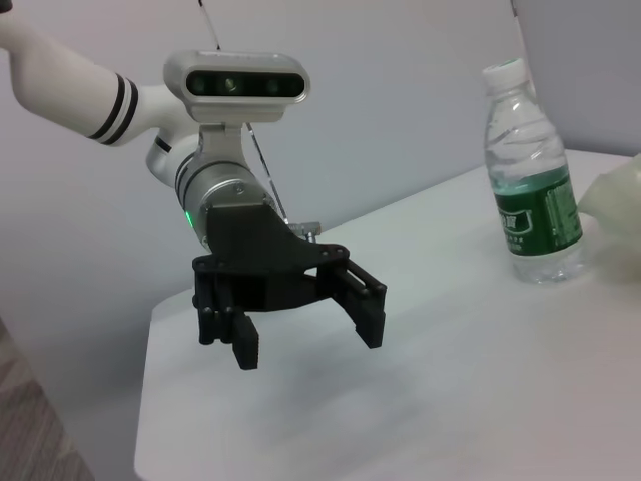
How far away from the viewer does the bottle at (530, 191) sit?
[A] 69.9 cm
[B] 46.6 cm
B
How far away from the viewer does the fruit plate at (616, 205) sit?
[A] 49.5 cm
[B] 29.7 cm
A
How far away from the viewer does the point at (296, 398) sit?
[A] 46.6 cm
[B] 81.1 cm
A
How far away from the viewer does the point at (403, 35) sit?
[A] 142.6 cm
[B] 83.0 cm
B
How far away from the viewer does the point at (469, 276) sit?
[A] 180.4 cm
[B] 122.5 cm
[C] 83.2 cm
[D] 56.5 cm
D
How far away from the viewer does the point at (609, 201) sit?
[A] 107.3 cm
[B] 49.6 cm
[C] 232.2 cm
B
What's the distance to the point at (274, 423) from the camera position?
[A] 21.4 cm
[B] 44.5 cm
B
